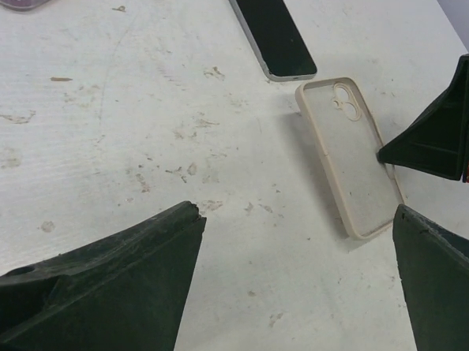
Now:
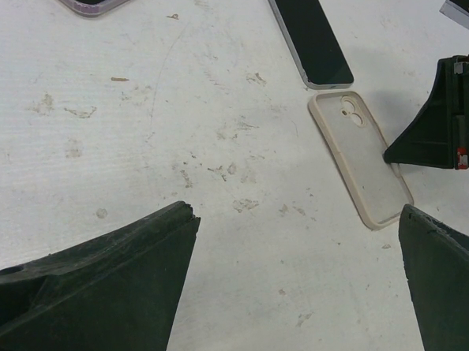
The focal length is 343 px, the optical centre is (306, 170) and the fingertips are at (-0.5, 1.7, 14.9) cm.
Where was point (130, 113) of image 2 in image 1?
[75, 115]
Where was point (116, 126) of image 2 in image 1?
[59, 131]
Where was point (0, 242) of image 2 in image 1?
out of view
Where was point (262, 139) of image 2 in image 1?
[223, 136]
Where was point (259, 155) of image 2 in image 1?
[221, 153]
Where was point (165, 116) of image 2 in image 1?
[115, 117]
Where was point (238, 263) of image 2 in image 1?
[203, 267]
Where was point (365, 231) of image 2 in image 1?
[336, 225]
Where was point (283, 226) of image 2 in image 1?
[249, 226]
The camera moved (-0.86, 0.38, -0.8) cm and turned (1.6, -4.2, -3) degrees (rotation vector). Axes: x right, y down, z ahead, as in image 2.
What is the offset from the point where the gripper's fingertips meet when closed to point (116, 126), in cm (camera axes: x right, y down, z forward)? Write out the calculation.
Match in image 1: (59, 131)
Lens distortion: small
Without the rotation = (59, 131) rotated by (-1.6, 4.2, 3) degrees = (98, 131)
Disparity in x = 98 - 116 = -18 px
Pixels from centre = 98 - 306 = -208 px
Depth = (focal length * move right - pixels from centre * move ahead) / disparity = (343 * (-0.86) - (-208) * (-0.8)) / (-18) = (-294.98 - 166.4) / (-18) = -461.38 / (-18) = 25.6 cm
Right of the camera = (x - centre x) * depth / focal length = (116 - 306) * 25.6 / 343 = -14.2 cm
Down from the camera = (y - centre y) * depth / focal length = (126 - 170) * 25.6 / 343 = -3.3 cm
From the fingertips = (right, down, depth) - fingertips = (-14.2, -3.3, 25.6) - (-0.5, 1.7, 14.9) = (-13.7, -5.0, 10.7) cm
Between the fingers? no
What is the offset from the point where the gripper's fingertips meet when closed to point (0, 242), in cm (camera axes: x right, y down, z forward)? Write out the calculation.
Match in image 1: out of view, so can't triangulate
Estimated depth ≈ 19.2 cm
Right of the camera ≈ -17.4 cm
Down from the camera ≈ 4.1 cm
From the fingertips = (right, down, depth) - fingertips = (-17.4, 4.1, 19.2) - (-0.5, 1.7, 14.9) = (-16.9, 2.4, 4.3) cm
Between the fingers? no
